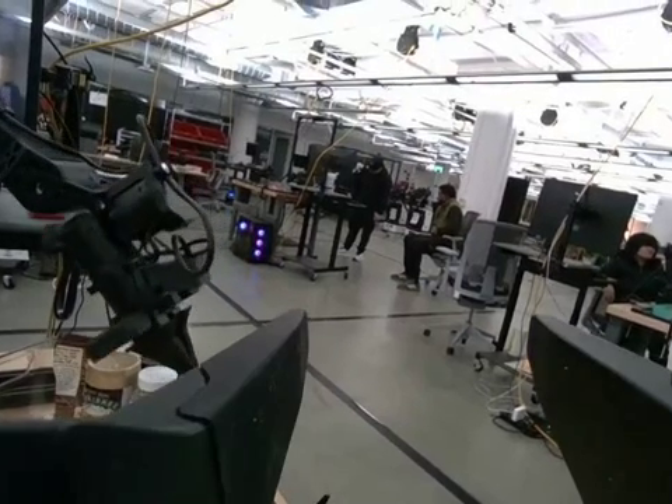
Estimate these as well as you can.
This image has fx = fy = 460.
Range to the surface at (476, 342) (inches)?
160.6 inches
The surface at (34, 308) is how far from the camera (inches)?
125.2 inches
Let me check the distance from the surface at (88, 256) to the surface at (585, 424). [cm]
51.3 centimeters
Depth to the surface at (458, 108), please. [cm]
550.4 centimeters
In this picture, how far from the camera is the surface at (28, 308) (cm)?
316.1 centimeters
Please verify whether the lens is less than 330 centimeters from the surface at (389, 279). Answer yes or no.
no
